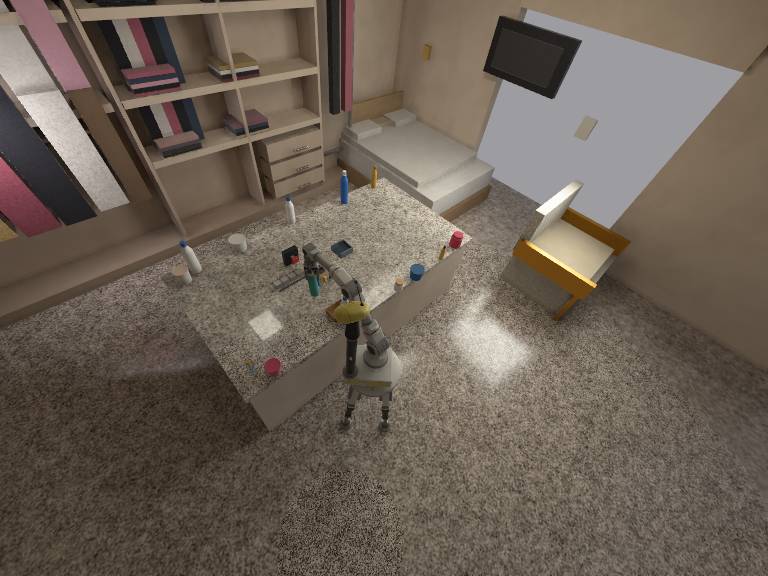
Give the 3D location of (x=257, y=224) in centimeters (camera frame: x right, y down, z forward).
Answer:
(-154.3, -77.4, 382.5)

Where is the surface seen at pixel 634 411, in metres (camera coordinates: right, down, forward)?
(2.256, 1.112, 2.825)

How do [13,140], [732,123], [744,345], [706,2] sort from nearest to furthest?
[13,140], [706,2], [732,123], [744,345]

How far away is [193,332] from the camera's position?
2.853 meters

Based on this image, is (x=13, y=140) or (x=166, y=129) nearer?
(x=13, y=140)

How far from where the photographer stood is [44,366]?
2.532 meters

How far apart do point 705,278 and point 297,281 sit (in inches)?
159.58

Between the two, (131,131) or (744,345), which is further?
(744,345)

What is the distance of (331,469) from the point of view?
2.294 meters

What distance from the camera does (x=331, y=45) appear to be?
127.87 inches

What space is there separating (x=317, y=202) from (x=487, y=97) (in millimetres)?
2520

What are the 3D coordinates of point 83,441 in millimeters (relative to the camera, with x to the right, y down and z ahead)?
(-2147, 1097, 2241)

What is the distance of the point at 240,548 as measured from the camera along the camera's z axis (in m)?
1.974

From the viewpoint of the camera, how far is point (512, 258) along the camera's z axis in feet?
11.282

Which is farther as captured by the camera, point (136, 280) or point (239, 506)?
point (136, 280)

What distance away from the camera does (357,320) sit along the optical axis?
1269mm

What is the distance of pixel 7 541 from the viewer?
1.884 metres

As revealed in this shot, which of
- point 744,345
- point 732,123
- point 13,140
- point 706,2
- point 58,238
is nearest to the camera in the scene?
point 13,140

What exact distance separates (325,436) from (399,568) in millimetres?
945

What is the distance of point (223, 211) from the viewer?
3.729 meters

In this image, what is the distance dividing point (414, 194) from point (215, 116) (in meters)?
2.251

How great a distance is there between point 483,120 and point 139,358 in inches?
181.07

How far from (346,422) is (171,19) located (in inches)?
137.55
